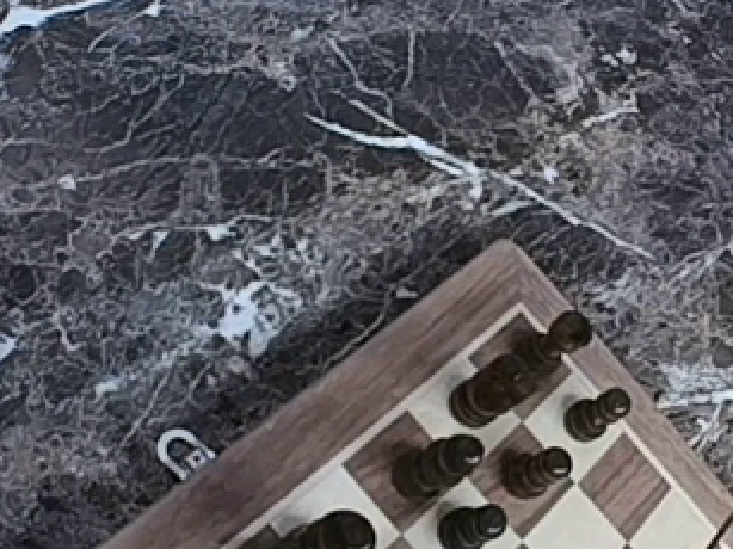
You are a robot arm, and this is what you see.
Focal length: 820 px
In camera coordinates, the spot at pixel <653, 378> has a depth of 339 millimetres.
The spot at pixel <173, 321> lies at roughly 286 millimetres from the camera.
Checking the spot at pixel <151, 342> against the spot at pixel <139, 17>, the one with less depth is the spot at pixel <151, 342>.
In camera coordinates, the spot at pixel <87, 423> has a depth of 262 millimetres.
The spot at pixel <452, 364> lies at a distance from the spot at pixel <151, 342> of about 106 millimetres.
